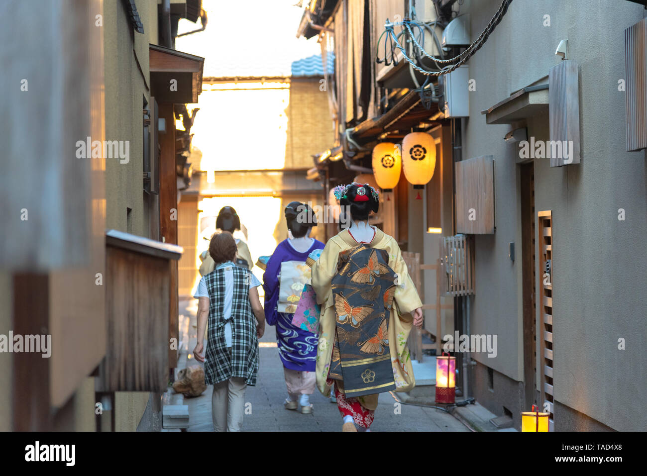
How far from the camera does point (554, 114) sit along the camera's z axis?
602 centimetres

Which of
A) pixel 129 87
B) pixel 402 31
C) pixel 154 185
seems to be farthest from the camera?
pixel 402 31

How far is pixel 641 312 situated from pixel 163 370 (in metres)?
3.42

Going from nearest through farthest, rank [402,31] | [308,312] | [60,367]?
[60,367]
[308,312]
[402,31]

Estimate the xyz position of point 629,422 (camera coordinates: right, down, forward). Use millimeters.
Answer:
(2194, 1319, 4945)

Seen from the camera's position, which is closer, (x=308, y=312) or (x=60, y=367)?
(x=60, y=367)

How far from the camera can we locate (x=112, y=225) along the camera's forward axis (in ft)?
14.1

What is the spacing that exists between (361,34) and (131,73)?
1004 centimetres

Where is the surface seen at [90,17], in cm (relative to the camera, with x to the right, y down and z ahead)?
(-101, -96, 298)

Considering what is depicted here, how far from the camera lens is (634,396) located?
16.2 feet

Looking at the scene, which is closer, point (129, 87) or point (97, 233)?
point (97, 233)

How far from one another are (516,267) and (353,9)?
33.5ft

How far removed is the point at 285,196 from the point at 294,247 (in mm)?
16690

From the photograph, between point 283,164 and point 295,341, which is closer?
point 295,341

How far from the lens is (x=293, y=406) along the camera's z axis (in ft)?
27.5

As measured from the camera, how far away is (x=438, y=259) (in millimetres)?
9883

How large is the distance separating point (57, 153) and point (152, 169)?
5247 mm

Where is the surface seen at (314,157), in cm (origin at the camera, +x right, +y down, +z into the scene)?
(-28, -245, 2109)

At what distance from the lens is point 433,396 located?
935 centimetres

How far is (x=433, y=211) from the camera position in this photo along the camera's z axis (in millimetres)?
13094

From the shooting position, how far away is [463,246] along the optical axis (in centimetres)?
916

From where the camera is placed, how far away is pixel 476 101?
900 cm

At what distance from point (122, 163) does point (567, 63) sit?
12.2ft
